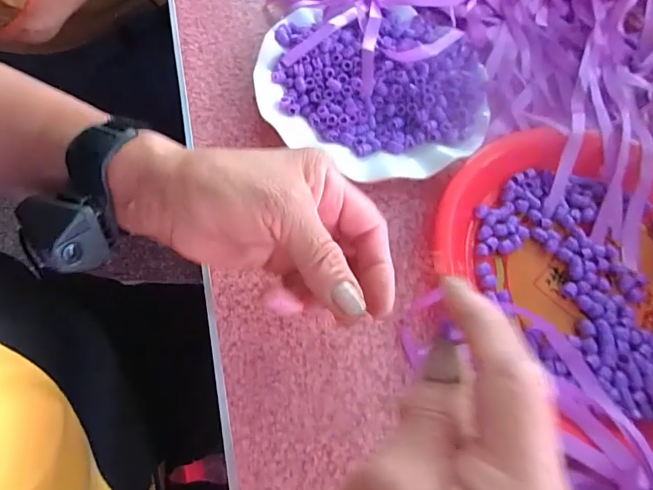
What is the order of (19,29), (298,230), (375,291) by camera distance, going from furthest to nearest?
(19,29)
(375,291)
(298,230)

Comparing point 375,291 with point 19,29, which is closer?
point 375,291

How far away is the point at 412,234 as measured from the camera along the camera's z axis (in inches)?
12.82

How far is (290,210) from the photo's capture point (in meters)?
0.199

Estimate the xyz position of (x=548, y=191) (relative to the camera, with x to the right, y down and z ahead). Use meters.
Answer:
(0.162, -0.041, 0.344)

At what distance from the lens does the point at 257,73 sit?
335 mm

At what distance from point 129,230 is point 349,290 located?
0.432ft

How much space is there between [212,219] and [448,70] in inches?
9.81

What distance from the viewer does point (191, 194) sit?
0.657ft

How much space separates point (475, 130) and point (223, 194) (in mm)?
222

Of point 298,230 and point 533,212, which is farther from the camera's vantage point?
point 533,212

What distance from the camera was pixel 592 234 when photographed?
13.14 inches

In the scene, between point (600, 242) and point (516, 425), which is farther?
point (600, 242)

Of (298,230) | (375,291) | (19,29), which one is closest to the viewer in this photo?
(298,230)

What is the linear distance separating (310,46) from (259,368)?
250mm

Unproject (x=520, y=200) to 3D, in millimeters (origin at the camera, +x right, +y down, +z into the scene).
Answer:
(140, -35, 341)

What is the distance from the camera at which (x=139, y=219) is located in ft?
0.744

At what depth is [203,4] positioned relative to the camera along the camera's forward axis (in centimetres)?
38.8

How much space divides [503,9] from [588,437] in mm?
344

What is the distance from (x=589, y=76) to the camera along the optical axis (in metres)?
0.373

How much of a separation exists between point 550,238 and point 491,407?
221 mm

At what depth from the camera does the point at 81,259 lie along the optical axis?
204mm

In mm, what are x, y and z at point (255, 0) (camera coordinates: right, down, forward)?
(-70, -240, 400)
